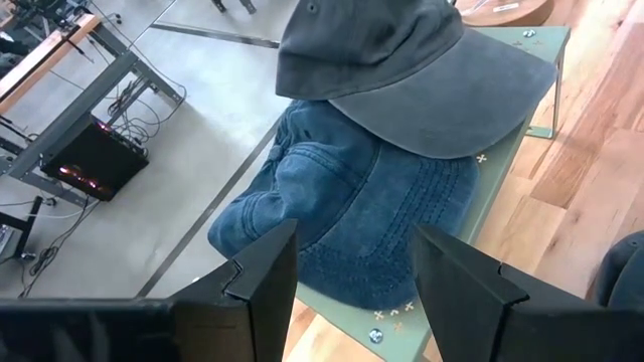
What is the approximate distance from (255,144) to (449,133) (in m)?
1.92

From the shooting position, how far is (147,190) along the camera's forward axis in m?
2.38

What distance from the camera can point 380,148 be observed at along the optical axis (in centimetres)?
26.4

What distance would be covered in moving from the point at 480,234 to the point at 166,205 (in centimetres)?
219.9

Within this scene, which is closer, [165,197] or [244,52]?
[165,197]

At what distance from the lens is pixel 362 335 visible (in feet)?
0.75

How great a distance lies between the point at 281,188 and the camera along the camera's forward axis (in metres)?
0.26

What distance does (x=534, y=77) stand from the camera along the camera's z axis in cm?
23.7

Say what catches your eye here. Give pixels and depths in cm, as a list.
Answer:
- denim hat (372, 212): 22.8 cm
- green stand (545, 43): 28.7 cm

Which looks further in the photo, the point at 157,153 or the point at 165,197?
the point at 157,153

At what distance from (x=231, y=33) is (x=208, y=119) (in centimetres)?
115.4

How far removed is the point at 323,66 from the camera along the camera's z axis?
283mm

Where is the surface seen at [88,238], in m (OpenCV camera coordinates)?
(-1.764, 0.413, 2.409)

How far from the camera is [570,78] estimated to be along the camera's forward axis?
1.396ft

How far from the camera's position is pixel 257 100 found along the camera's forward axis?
7.683ft

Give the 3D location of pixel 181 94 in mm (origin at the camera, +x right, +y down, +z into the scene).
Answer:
(-1294, -814, 2945)

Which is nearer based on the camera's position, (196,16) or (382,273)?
(382,273)

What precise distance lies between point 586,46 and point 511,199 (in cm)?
25.5
